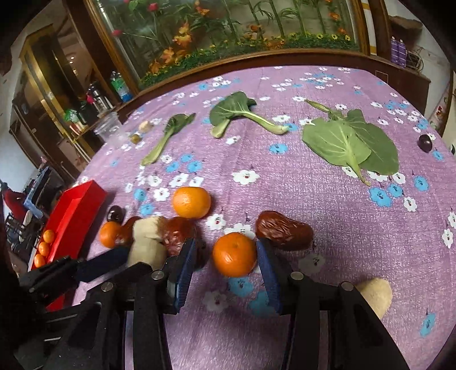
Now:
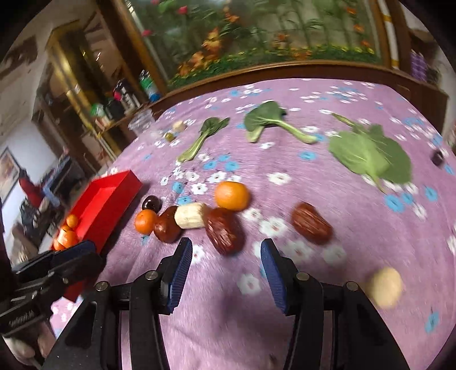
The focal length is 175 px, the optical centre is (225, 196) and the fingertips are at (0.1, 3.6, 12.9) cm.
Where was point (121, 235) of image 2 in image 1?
[91, 249]
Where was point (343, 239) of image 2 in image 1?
[321, 244]
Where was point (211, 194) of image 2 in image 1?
[172, 200]
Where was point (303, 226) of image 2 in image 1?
[270, 234]
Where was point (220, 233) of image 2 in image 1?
[177, 247]
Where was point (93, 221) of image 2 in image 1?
[62, 236]
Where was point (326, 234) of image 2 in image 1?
[301, 240]
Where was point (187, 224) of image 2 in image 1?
[144, 238]
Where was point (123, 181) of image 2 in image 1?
[86, 192]
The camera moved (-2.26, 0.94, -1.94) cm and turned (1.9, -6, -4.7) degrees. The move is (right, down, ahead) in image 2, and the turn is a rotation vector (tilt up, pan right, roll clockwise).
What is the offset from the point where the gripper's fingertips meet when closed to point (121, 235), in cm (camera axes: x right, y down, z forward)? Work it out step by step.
Same point in image 1: (91, 249)
Lens distortion: too large to triangulate
Estimated depth ≈ 23.1 cm
Right of the camera ≈ -16.0 cm
Down from the camera ≈ 6.1 cm
From the fingertips = (right, down, depth) − fingertips = (-16.0, 6.1, 23.1) − (0.1, 3.6, 12.9) = (-16.1, 2.5, 10.2) cm
Between the fingers? no
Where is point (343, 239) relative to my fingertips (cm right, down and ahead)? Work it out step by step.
Same point in image 1: (321, 244)
Lens distortion: noticeable, but triangulation still works here
Without the rotation = (321, 244) rotated by (-1.9, 6, 4.7) degrees = (343, 263)
Disparity in y = 263 − 239 = 24 px
Pixels from centre = 263 − 196 = 67 px
Depth = (focal length × move down − pixels from centre × move ahead) ÷ disparity = (175 × 0.94 − 67 × (-1.94)) ÷ 24 = (164.5 − (-129.98)) ÷ 24 = 294.48 ÷ 24 = 12.3 cm
Right of the camera ≈ 10.2 cm
Down from the camera ≈ 3.7 cm
From the fingertips = (right, down, depth) − fingertips = (10.2, 3.7, 12.3) − (0.1, 3.6, 12.9) = (10.1, 0.1, -0.6) cm
Between the fingers? no
